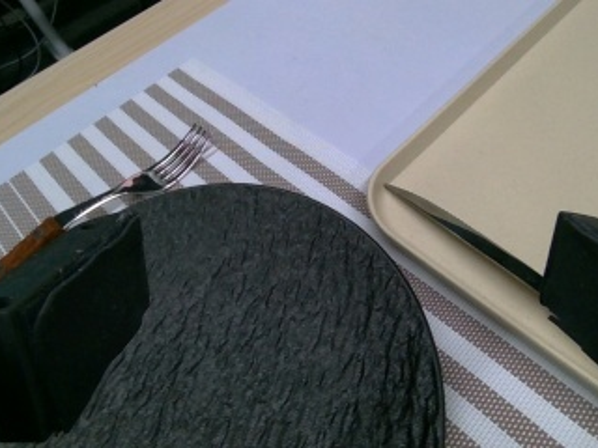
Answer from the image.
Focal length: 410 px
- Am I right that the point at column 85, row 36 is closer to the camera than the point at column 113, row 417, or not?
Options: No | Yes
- No
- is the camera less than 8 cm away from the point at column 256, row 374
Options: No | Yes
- No
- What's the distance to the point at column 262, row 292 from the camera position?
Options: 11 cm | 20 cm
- 20 cm
